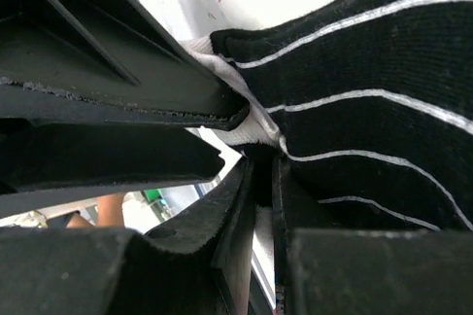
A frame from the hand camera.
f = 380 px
Query: Please report the distance between the fingertips and the short black white-striped fabric sock. Answer in centimeters. Reply in plain English.
Result: It's 8.7cm.
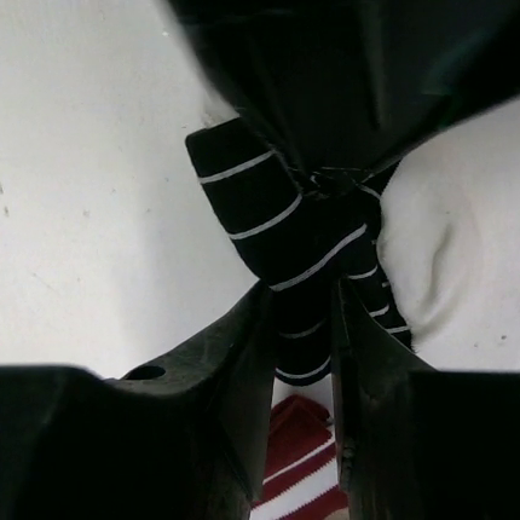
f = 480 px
Query: Please report the distance between the fingertips and the short black white-striped fabric sock. Answer in centimeters. Reply in plain English.
Result: It's 2.9cm.
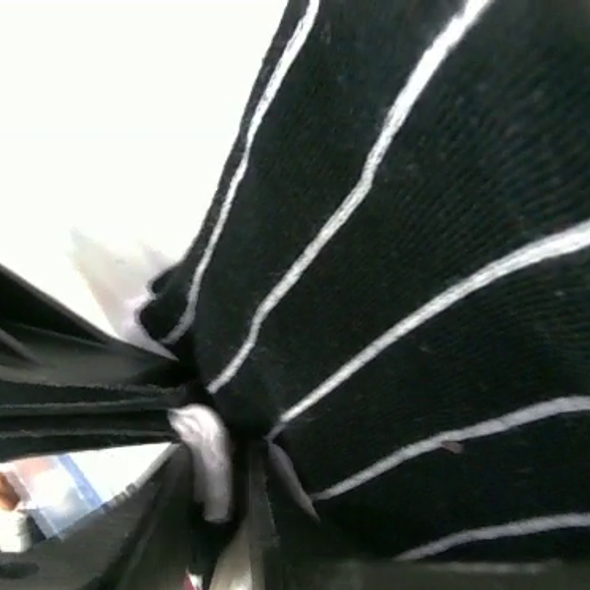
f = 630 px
Query: Please report the distance between the fingertips and the short black white-striped fabric sock. Answer in centimeters. Reply in plain English.
Result: It's 8.4cm.
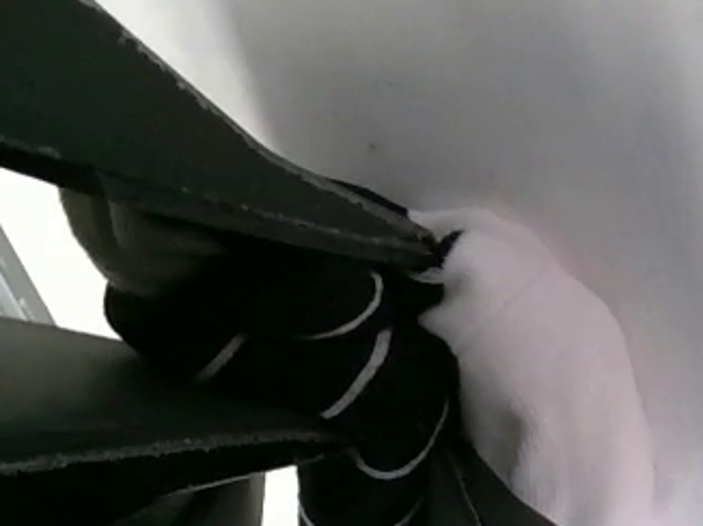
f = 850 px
Query: Please report the distance between the fingertips and the short black white-striped fabric sock. Answer in centimeters. Reply in plain English.
Result: It's 4.1cm.
